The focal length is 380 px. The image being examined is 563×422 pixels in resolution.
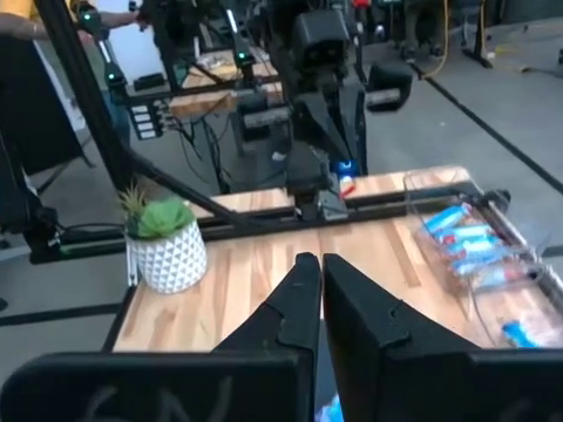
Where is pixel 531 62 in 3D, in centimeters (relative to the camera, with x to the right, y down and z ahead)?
(272.1, -161.1, 402.2)

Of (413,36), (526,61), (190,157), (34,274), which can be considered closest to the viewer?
(190,157)

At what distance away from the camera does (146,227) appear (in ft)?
2.206

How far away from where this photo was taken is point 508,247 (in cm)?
66.8

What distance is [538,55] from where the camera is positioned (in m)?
4.214

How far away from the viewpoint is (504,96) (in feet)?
11.231

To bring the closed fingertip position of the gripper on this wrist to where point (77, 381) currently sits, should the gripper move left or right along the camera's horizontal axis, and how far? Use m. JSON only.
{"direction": "left", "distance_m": 0.032}

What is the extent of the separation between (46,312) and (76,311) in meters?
0.167

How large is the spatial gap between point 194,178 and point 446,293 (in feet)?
5.203

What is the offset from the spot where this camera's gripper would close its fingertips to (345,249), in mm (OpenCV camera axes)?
(116, 59, 662)

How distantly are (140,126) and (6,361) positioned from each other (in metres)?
1.227

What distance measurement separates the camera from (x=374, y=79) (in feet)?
1.283

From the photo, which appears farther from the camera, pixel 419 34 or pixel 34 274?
pixel 419 34

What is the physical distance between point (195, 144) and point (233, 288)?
138.1 centimetres

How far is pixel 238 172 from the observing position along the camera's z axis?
8.313 feet

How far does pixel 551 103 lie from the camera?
10.365 feet

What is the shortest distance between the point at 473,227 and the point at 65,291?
6.788 feet

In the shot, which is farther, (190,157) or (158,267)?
(190,157)

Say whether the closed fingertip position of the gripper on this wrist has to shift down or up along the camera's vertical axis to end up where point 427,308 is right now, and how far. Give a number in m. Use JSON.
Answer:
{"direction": "down", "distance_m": 0.143}

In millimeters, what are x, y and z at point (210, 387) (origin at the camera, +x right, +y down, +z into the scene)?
(-6, 16, 35)

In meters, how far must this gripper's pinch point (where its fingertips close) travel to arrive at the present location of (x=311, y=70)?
0.313

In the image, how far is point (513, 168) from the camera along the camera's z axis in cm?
243.0

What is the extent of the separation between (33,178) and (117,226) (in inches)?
115.42

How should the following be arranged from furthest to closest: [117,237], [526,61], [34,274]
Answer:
[526,61] > [34,274] > [117,237]

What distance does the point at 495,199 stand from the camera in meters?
0.785

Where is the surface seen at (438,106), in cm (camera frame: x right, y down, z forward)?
(144.4, -96.8, 346.3)

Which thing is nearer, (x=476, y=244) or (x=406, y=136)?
(x=476, y=244)
